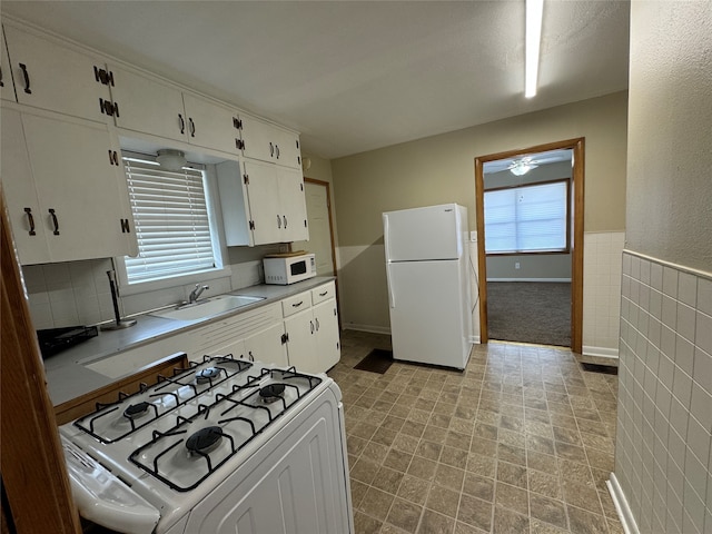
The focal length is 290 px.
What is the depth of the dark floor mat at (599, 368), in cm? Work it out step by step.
Opposite edges: (581, 366), (617, 370)
Physical size ≈ 33.3 cm
Apparent size = √((617 - 581)² + (370 - 366)²) = 36 px
Distance = focal length · physical size / apparent size = 290 · 33.3 / 36 = 268.2 cm
